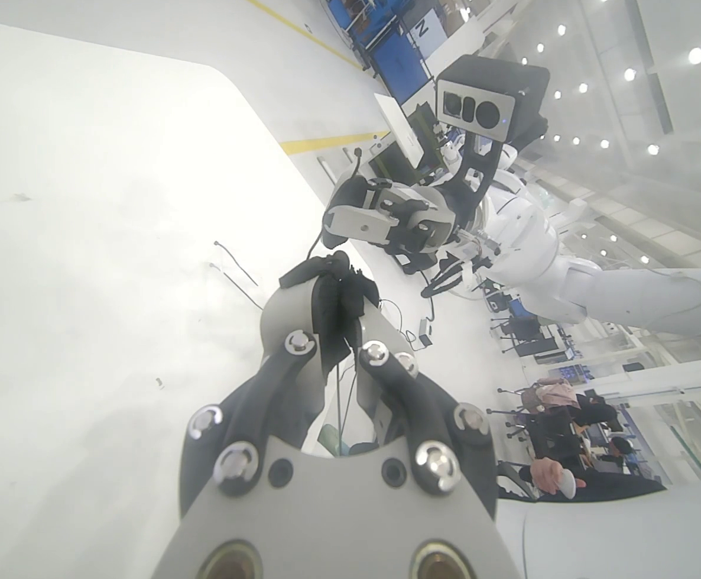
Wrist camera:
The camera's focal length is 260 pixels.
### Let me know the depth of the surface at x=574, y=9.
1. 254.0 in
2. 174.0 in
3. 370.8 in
2. 174.0 in

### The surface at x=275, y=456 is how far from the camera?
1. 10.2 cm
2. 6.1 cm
2. 6.1 cm

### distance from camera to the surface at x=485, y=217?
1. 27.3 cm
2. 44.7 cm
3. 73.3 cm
1. 27.3 cm

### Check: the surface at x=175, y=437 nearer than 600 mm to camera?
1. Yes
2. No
1. Yes

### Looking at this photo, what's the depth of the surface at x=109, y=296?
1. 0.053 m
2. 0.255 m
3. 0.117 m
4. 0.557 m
2. 0.255 m

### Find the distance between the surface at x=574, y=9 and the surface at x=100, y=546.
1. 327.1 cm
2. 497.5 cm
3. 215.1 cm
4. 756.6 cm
4. 756.6 cm

